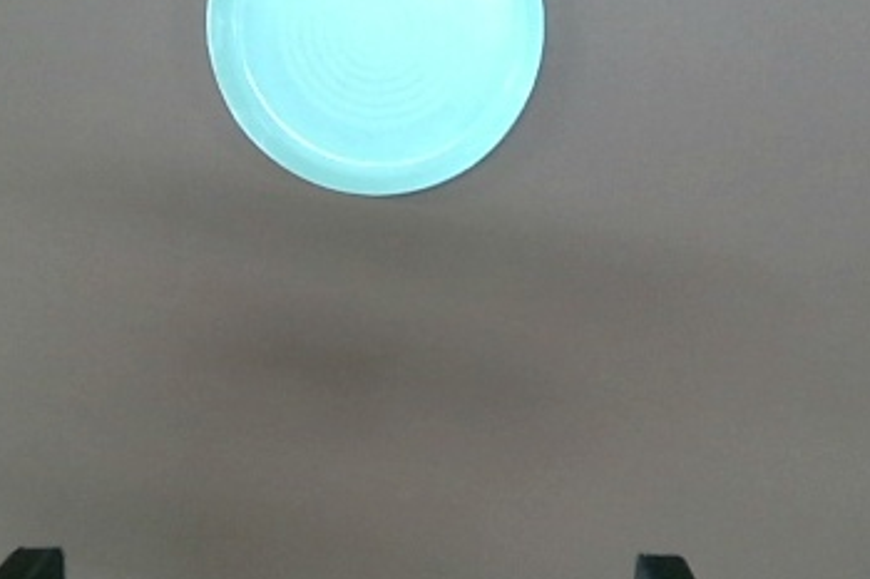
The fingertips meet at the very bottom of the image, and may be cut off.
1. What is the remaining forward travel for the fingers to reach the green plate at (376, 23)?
38.9 centimetres
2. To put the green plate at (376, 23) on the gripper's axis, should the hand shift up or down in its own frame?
up
